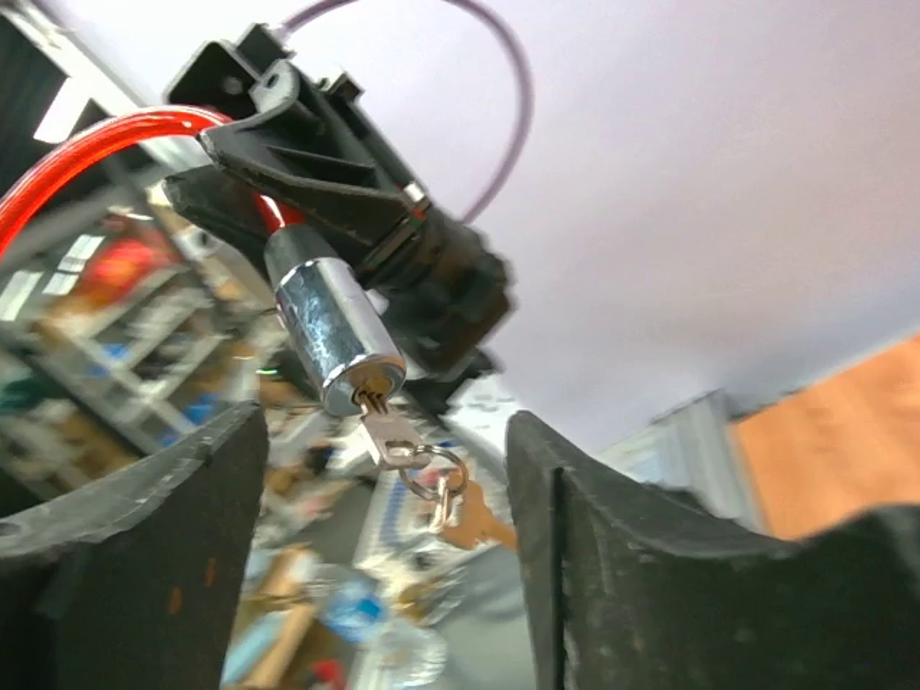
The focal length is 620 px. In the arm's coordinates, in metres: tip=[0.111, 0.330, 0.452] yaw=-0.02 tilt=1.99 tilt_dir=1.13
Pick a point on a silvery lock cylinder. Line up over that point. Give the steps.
Silvery lock cylinder: pixel (341, 341)
Where the gripper would land: (398, 429)
Gap right in the picture ≈ 0.002 m
Gap up in the picture ≈ 0.012 m
Picture right, in the arm's axes = (cos(yaw), sin(yaw)) = (cos(-0.02), sin(-0.02)) = (1.000, -0.020)
Picture up, in the arm's axes = (-sin(yaw), cos(yaw)) = (0.020, 1.000)
Move = gap right · picture right + gap up · picture up = 0.002 · (1.000, -0.020) + 0.012 · (0.020, 1.000) = (0.002, 0.012) m
New position = tip + move = (0.111, 0.330) + (0.002, 0.012) = (0.113, 0.342) m
Length of the move = √(0.002² + 0.012²) = 0.012 m
Lined up already (within 0.02 m)? 0.012 < 0.02, so yes
